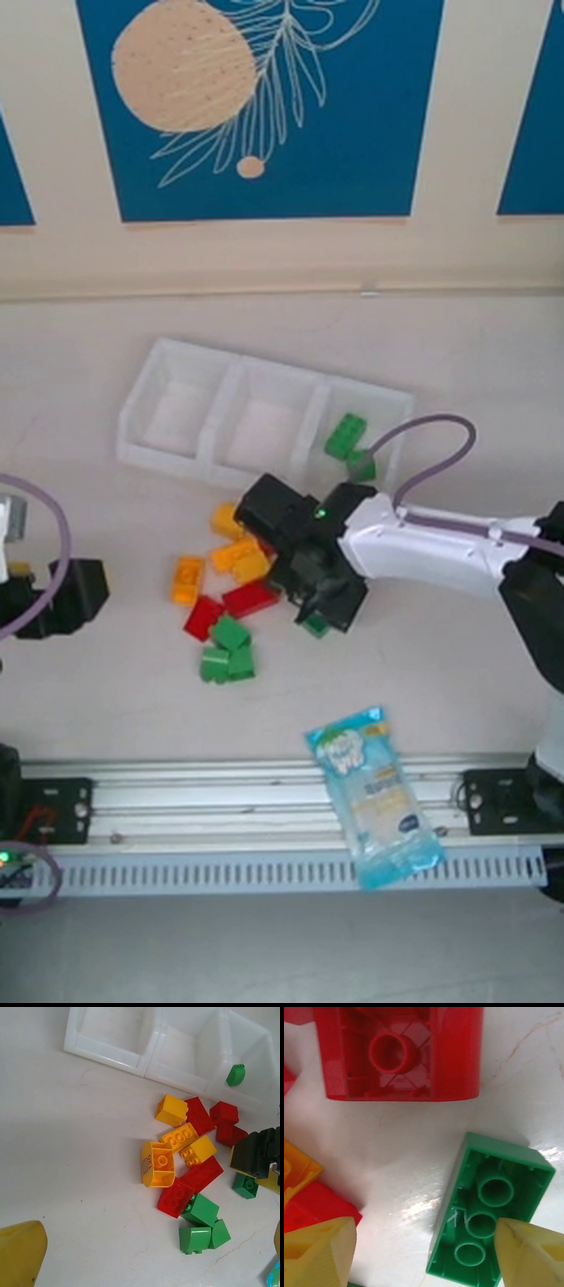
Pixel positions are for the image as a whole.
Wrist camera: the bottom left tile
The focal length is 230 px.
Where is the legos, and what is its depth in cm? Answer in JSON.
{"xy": [201, 1175], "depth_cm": 33.8}
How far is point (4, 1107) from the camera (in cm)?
27.8
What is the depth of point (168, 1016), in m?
0.437
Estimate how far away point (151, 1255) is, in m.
0.290
